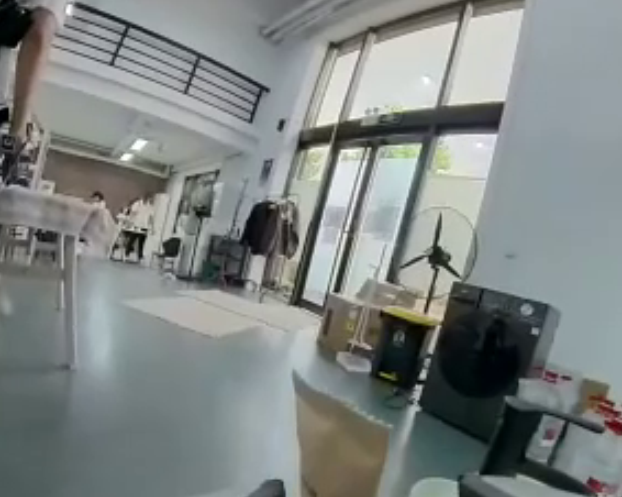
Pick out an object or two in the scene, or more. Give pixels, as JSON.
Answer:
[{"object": "tan paper-wrapped toothbrush", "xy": [339, 484]}]

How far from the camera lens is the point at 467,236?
2.722 m

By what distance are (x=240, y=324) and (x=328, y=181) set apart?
249.6cm

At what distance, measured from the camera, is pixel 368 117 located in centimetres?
423.7

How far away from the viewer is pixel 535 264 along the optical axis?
2120 mm

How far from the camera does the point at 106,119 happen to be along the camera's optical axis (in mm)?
5891

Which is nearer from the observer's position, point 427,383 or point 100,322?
point 427,383

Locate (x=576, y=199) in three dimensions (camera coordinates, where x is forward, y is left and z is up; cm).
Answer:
(198.4, -189.4, 45.6)

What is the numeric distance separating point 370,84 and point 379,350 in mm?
3820

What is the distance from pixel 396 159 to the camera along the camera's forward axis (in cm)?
383.9

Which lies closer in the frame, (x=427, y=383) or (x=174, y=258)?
(x=427, y=383)

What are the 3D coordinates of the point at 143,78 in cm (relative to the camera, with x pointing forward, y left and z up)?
(476.6, 250.4, 258.5)

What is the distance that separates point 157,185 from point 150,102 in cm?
338.5

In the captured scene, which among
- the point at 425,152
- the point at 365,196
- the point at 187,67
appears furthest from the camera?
the point at 187,67

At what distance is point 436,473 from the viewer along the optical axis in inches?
42.59

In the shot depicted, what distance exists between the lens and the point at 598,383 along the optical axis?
1523 millimetres

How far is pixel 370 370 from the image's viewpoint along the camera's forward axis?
2.349 m

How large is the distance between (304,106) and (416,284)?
3617mm
